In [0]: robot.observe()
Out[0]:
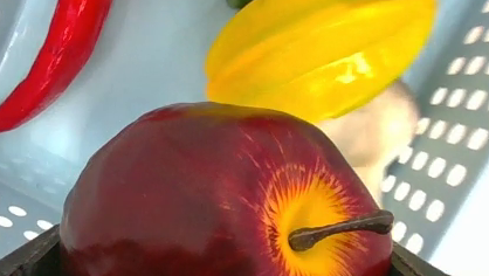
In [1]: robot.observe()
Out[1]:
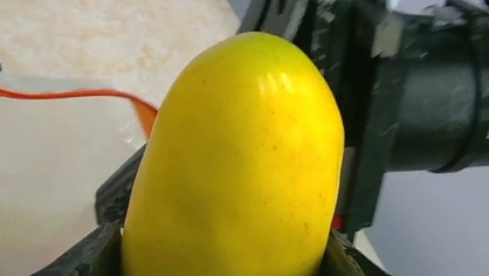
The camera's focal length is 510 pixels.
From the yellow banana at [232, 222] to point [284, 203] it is 1.2 centimeters.
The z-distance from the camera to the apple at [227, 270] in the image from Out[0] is 8.7 centimeters.
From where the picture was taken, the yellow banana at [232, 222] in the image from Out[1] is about 10.7 centimeters away.
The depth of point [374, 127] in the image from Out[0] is 23.1 centimeters.
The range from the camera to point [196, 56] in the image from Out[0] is 24.7 centimeters.
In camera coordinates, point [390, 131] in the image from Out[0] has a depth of 23.1 centimeters.
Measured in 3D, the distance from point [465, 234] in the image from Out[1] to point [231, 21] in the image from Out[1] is 47.3 centimeters.
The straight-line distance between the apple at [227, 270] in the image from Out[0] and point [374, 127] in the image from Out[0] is 15.8 centimeters.
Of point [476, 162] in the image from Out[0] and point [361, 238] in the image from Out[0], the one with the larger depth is point [476, 162] in the image from Out[0].
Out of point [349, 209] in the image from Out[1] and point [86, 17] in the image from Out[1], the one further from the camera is point [86, 17] in the image from Out[1].
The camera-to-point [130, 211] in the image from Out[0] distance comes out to 9.4 centimeters.
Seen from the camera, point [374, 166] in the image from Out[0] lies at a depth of 23.3 centimeters.
